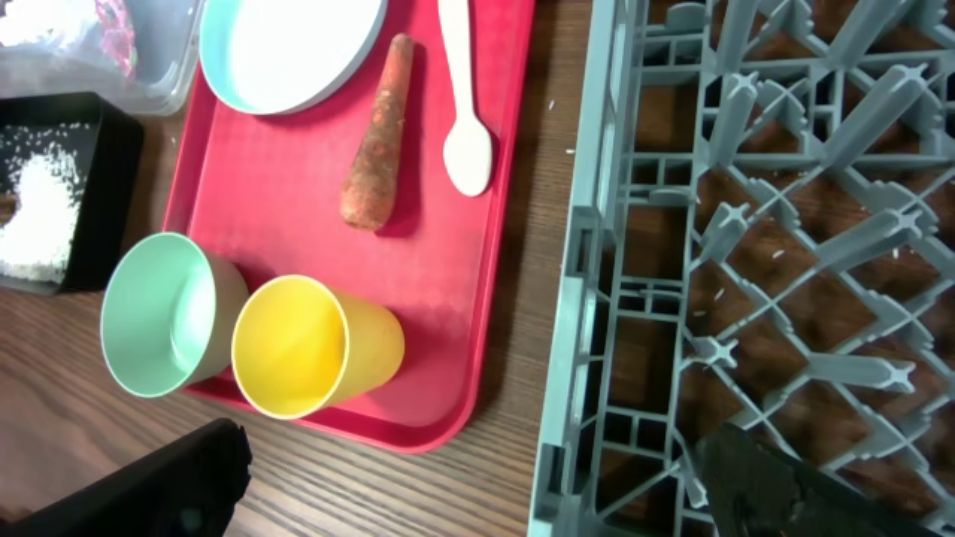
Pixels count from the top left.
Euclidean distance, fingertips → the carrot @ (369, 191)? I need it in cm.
23.9
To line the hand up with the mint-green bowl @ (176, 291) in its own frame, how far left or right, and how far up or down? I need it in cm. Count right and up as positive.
(-24.4, -11.0)
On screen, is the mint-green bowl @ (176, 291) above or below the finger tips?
above
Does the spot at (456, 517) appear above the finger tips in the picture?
no
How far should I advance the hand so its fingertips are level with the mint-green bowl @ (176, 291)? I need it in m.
0.276
